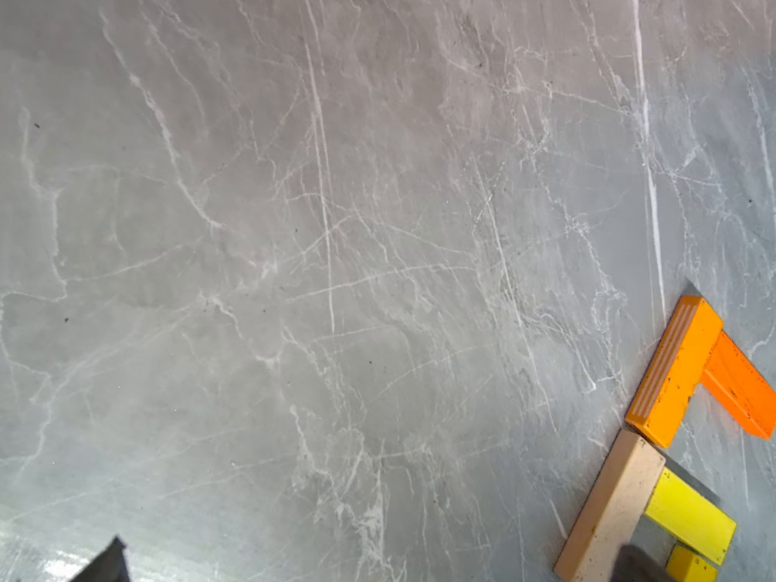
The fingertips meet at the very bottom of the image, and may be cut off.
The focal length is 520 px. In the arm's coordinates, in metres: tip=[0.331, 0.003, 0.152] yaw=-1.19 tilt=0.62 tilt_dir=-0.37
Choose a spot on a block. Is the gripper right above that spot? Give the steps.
Block: at (692, 334)
Going straight down, the gripper lands at: (235, 404)
Offset right in the picture ≈ 0.273 m
Offset up in the picture ≈ 0.012 m
Picture right, in the arm's axes = (cos(yaw), sin(yaw)) = (cos(-1.19), sin(-1.19)) = (0.372, -0.928)
Picture up, in the arm's axes = (-sin(yaw), cos(yaw)) = (0.928, 0.372)
Move = offset right × picture right + offset up × picture up = 0.273 × (0.372, -0.928) + 0.012 × (0.928, 0.372) = (0.113, -0.249) m
Target = tip + move = (0.331, 0.003) + (0.113, -0.249) = (0.444, -0.246) m
Distance to move = √(0.113² + (-0.249)²) = 0.273 m
Lined up (within 0.02 m)? 0.273 ≥ 0.02, so no
